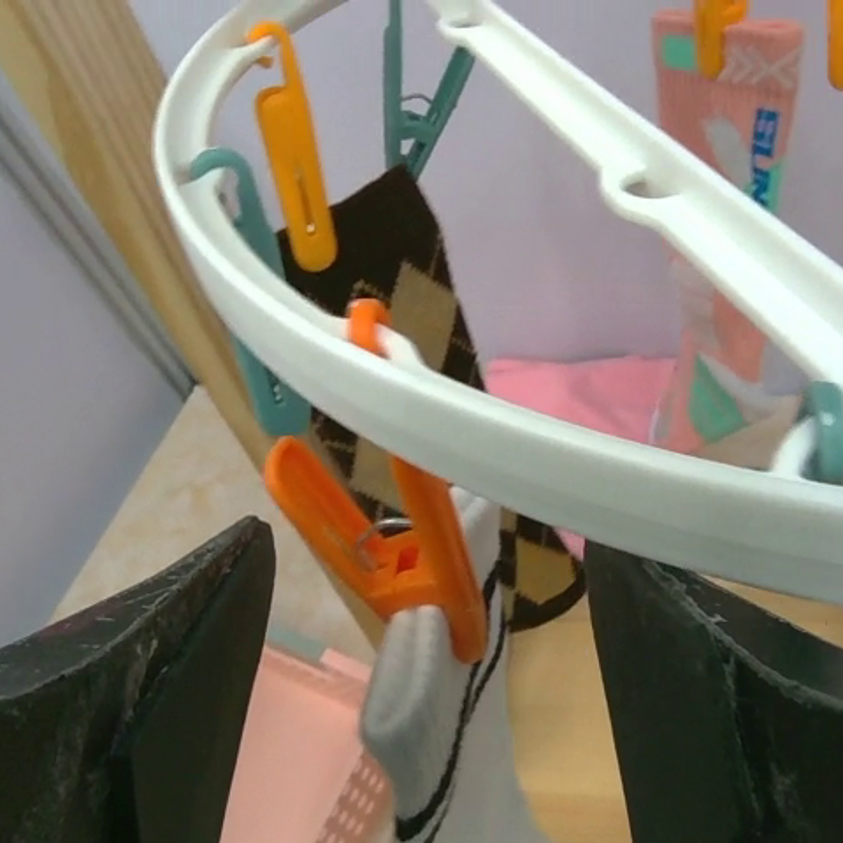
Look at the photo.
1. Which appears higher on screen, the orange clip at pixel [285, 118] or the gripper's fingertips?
The orange clip at pixel [285, 118].
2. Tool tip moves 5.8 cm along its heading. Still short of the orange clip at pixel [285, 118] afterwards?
Yes.
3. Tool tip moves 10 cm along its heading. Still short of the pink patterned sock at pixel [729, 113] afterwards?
Yes.
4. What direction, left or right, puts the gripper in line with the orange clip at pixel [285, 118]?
left
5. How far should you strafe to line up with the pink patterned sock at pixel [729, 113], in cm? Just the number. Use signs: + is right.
+13.2
